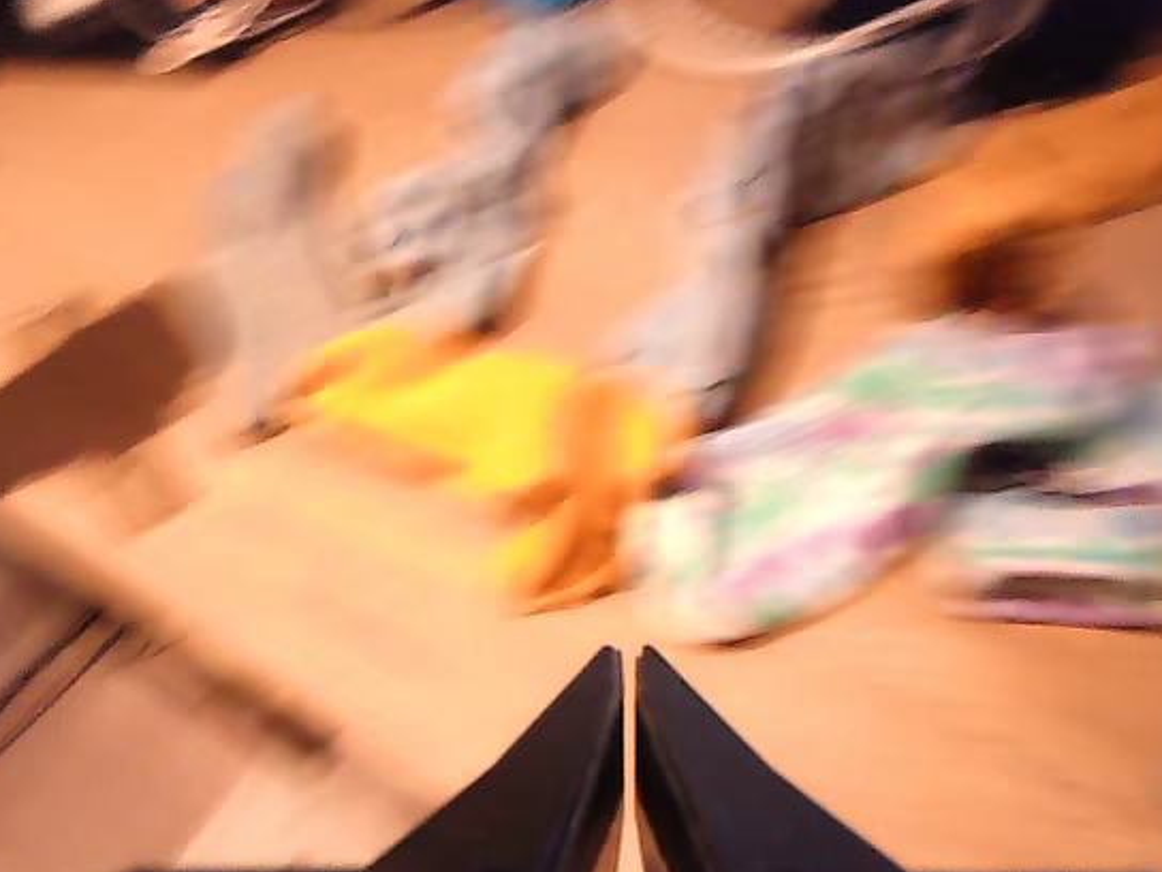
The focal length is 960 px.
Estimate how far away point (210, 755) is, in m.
1.204
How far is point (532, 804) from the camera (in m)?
0.088
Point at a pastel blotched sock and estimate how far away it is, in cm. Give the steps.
Position in the image: (804, 499)
Edge pixels: (639, 589), (1131, 331)
Apparent span = √((1131 - 639)² + (589 - 331)²) = 556 px
Physical span ≈ 19.3 cm
Depth = focal length × physical span / apparent span = 960 × 19.3 / 556 = 33.3 cm
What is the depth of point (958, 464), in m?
0.318
